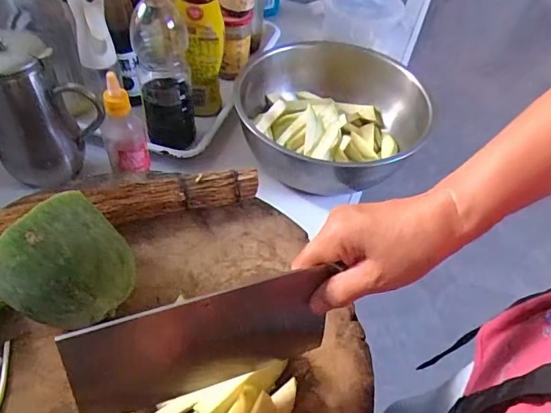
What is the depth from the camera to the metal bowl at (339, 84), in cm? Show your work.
Opposite edges: (236, 110), (433, 110)
Real span parallel to the image plane ≈ 30.1 cm
Span in the image = 433 - 236 = 197 px
Focal length ≈ 450 px
Depth = focal length * real span / span in the image = 450 * 30.1 / 197 = 68.8 cm
